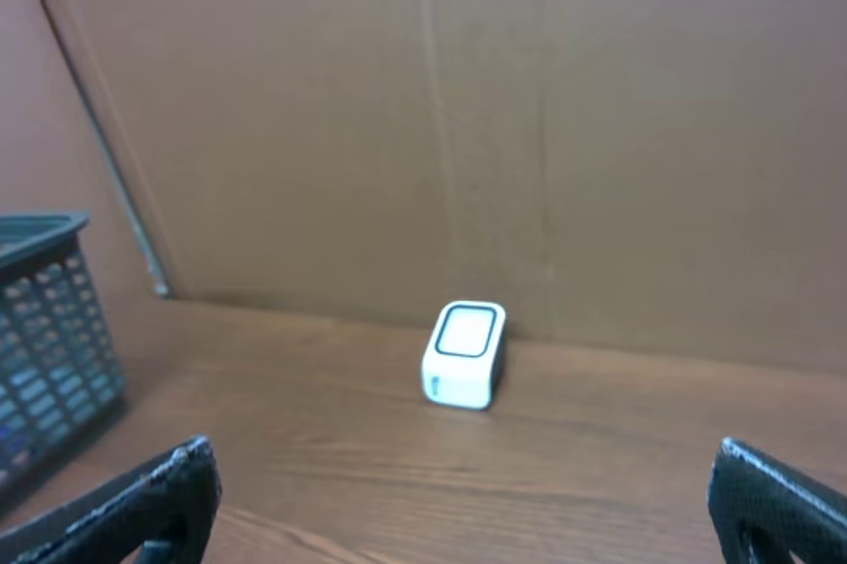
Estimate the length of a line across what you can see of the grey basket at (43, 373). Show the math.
Physical span ≈ 31.5 cm
Edge pixels: (43, 215), (43, 459)
Span in the image = 459 − 215 = 244 px
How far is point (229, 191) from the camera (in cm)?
88.6
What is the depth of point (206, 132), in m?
0.844
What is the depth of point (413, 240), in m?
0.781
